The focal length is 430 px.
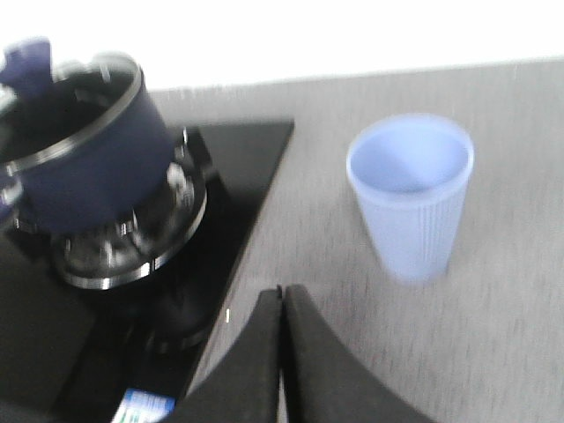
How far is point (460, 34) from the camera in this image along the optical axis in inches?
20.09

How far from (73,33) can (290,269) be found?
1.701 feet

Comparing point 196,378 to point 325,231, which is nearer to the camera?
point 196,378

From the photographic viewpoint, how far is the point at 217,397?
67mm

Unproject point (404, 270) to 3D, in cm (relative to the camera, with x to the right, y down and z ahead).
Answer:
(9.1, 5.2, 33.3)

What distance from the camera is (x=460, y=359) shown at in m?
0.30

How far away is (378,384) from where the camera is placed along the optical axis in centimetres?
7.1

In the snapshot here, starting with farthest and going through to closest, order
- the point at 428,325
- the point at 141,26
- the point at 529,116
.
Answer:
the point at 141,26 > the point at 529,116 > the point at 428,325

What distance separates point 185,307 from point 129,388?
0.08 meters

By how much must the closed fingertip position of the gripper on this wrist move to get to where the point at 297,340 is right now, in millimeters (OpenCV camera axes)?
(2, -4, -31)

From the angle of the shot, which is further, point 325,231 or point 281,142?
point 281,142

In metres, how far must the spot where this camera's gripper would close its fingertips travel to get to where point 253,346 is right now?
0.04

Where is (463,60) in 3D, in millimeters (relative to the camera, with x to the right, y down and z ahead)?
(217, -173, 531)

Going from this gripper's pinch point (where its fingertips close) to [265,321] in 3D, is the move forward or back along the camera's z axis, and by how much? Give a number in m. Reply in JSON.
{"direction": "back", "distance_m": 0.024}

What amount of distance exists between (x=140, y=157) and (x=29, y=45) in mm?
122

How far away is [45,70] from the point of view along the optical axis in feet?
1.13

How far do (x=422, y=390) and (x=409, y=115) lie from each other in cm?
30.6

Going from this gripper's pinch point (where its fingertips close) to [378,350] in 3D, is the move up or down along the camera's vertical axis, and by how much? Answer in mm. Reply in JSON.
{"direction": "down", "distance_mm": 76}

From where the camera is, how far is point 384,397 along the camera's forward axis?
66mm

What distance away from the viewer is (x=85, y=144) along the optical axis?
0.33 meters

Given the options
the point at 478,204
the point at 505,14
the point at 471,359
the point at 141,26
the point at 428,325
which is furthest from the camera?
the point at 141,26

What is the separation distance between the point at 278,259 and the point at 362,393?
33.3 cm

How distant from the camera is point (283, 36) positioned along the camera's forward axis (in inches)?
22.37

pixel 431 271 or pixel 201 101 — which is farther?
pixel 201 101

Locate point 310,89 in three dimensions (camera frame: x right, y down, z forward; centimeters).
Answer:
(3.4, -15.1, 57.8)

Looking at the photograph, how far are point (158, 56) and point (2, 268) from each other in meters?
0.35

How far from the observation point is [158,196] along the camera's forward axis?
443mm
